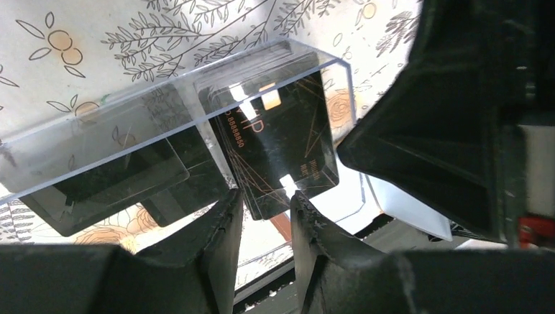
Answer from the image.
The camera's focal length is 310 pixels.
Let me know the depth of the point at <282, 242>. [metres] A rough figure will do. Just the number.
0.27
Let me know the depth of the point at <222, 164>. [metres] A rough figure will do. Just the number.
0.21
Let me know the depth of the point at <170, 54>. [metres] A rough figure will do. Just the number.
0.16
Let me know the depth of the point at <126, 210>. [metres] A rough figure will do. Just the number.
0.20
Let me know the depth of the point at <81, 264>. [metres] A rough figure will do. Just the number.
0.03
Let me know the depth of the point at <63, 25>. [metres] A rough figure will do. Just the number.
0.14
